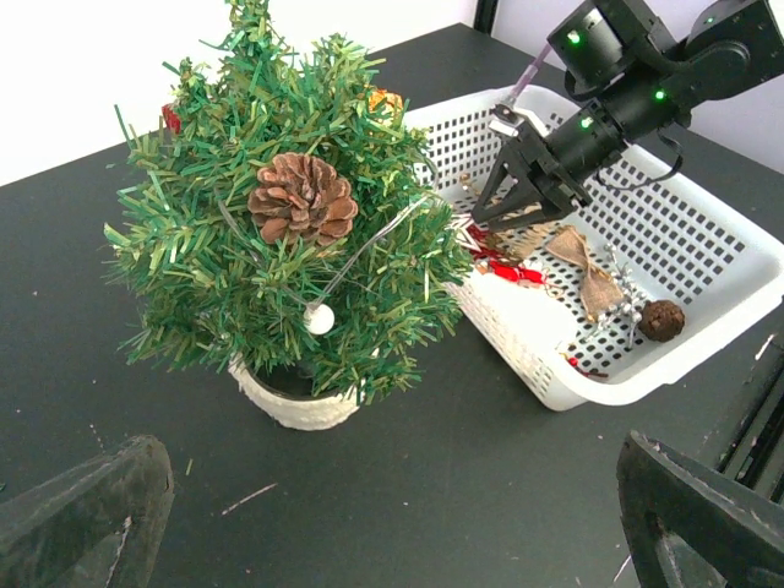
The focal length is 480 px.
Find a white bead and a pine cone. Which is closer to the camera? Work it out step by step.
White bead: at (320, 319), depth ≈ 23.4 cm
Pine cone: at (300, 196), depth ≈ 18.9 cm
Depths: 18.9 < 23.4
Closer: pine cone
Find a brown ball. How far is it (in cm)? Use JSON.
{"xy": [663, 324], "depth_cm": 42.6}
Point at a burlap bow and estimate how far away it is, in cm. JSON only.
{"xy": [600, 293], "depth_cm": 47.1}
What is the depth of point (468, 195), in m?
0.58
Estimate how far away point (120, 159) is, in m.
0.59
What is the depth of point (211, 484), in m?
0.36
